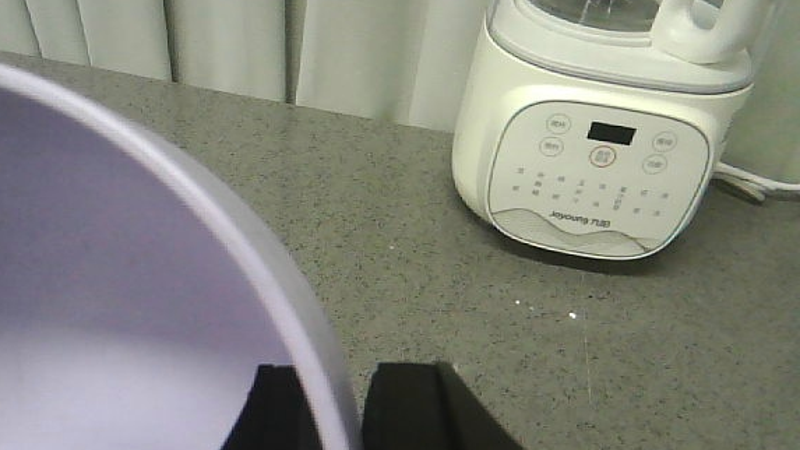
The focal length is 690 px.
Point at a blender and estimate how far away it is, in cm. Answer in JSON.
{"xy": [624, 37], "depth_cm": 50.2}
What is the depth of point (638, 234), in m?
0.539
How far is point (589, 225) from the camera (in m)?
0.541
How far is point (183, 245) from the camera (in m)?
0.132
